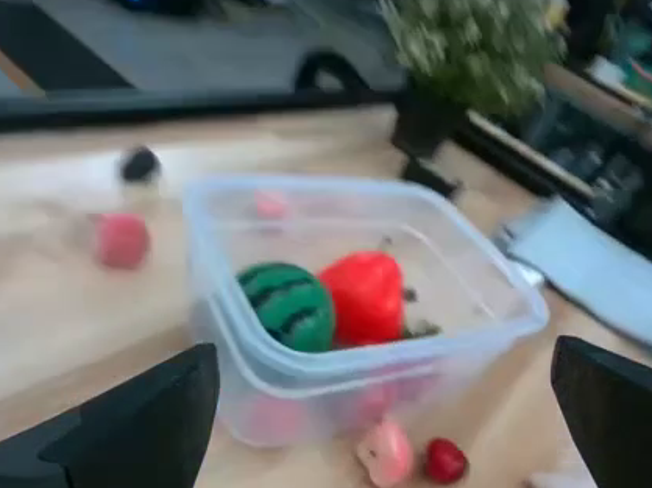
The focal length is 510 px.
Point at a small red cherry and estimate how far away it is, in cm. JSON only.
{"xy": [445, 466], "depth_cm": 25.1}
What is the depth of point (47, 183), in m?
0.319
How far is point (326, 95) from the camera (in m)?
0.605
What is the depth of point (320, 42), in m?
4.247
